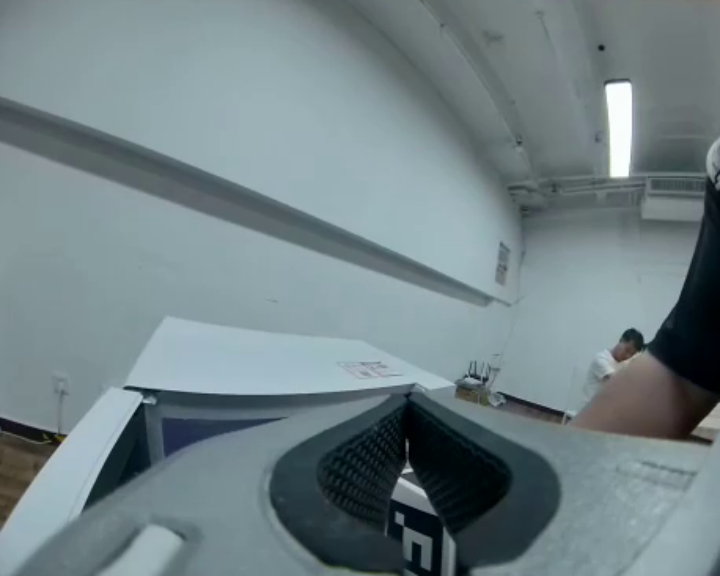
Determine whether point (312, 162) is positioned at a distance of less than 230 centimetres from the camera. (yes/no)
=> Yes.
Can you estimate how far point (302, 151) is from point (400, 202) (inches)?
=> 29.5 inches.
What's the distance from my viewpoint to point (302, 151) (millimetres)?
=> 1181 millimetres.
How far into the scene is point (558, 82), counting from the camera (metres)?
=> 1.206 metres.
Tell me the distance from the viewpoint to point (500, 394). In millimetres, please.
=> 3046 millimetres.
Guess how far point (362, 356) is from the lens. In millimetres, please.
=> 462 millimetres.
